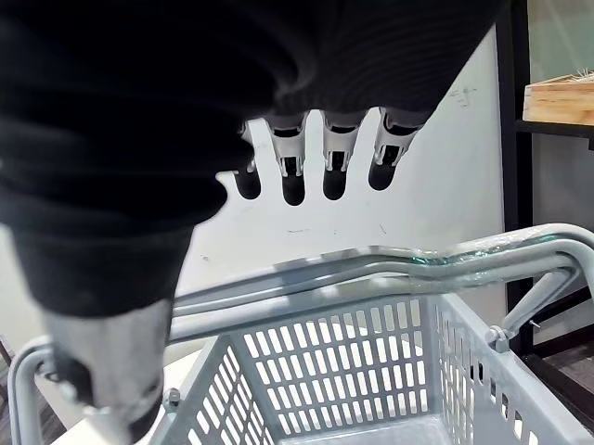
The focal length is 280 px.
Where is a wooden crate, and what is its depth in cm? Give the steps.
Pixel: (561, 99)
Opposite edges: (558, 78), (558, 122)
Apparent size = 122 - 78 = 44 px
Physical size ≈ 8.2 cm
Distance = focal length · physical size / apparent size = 280 · 8.2 / 44 = 52.2 cm
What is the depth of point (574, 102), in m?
0.476
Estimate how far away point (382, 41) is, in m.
0.059
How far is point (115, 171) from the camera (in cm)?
5.0
